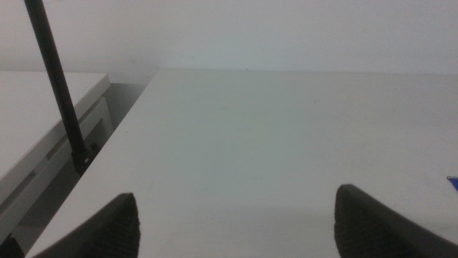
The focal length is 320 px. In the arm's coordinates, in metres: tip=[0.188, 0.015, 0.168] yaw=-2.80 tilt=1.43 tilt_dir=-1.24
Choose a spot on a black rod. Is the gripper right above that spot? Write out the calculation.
Black rod: pixel (58, 85)
Spot straight below the gripper: below the image
Error right in the image ~ -0.227 m
Error up in the image ~ 0.320 m
Image right, in the arm's axes = (cos(yaw), sin(yaw)) = (cos(-2.80), sin(-2.80)) = (-0.942, -0.335)
Image up, in the arm's axes = (-sin(yaw), cos(yaw)) = (0.335, -0.942)
Move = error right * image right + error up * image up = -0.227 * (-0.942, -0.335) + 0.320 * (0.335, -0.942) = (0.321, -0.225) m
New position = tip + move = (0.188, 0.015) + (0.321, -0.225) = (0.509, -0.210) m
Distance to move = sqrt(0.321**2 + (-0.225)**2) = 0.392 m
Lined up (within 0.02 m)? 0.392 >= 0.02, so no
